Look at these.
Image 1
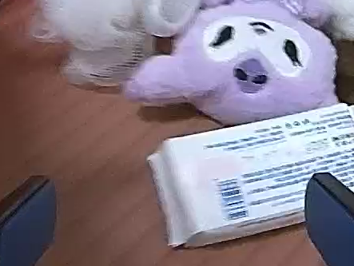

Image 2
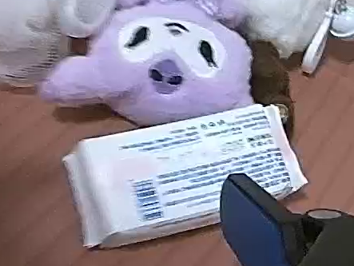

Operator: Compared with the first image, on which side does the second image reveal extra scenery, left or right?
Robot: right
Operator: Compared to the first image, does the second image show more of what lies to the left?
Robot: no
